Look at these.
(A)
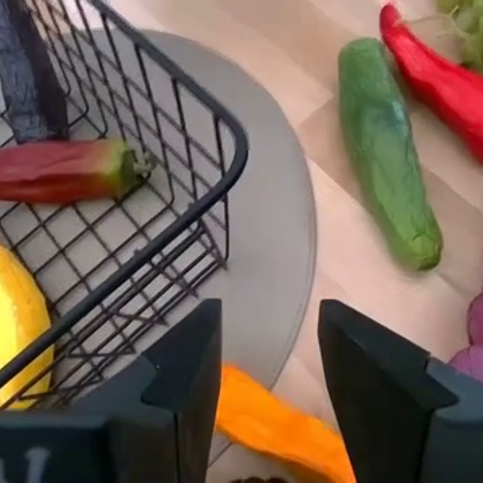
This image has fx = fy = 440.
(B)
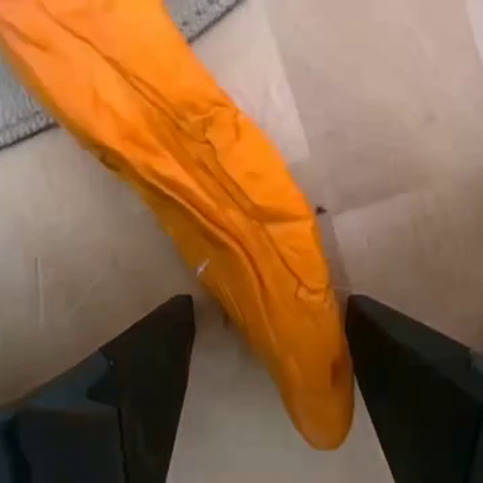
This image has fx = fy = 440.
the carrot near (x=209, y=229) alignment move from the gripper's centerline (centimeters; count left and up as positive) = (+1.6, +2.8)
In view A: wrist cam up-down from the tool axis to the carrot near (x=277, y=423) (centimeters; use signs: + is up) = -10.5
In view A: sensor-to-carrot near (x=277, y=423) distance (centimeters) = 21.5
